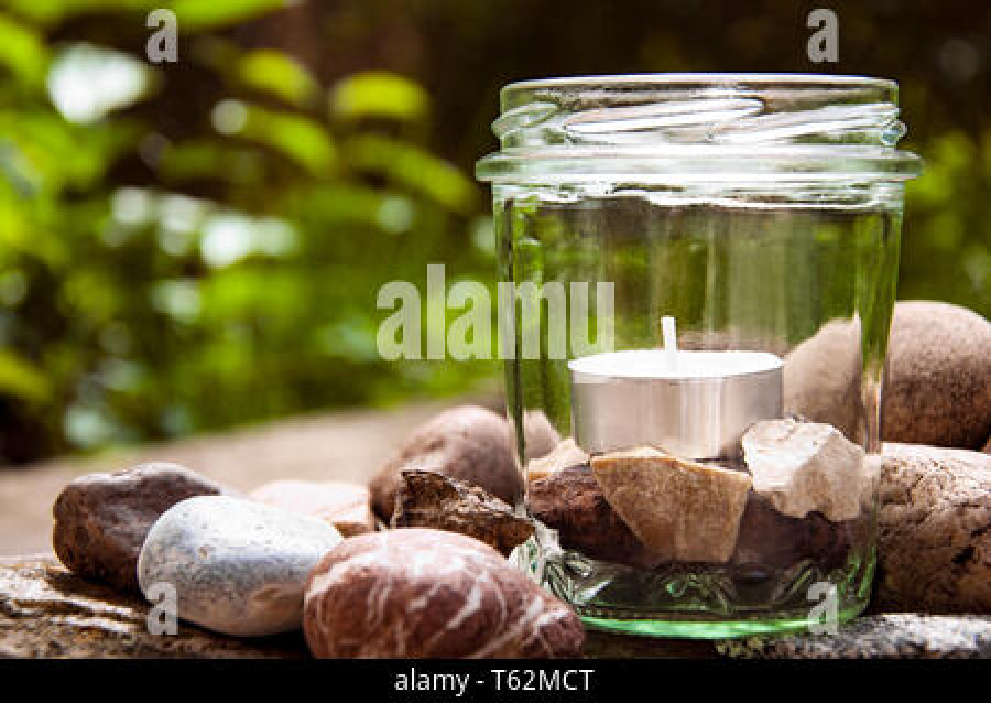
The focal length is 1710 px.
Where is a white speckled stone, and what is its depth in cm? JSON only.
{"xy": [234, 563], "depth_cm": 31.2}
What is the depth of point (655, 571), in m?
0.310
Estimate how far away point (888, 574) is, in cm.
33.4
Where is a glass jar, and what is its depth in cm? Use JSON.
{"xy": [699, 340], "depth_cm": 32.3}
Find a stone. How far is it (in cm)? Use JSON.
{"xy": [430, 602], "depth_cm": 28.3}
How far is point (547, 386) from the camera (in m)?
0.337
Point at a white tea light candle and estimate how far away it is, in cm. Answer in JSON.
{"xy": [672, 399], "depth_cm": 30.8}
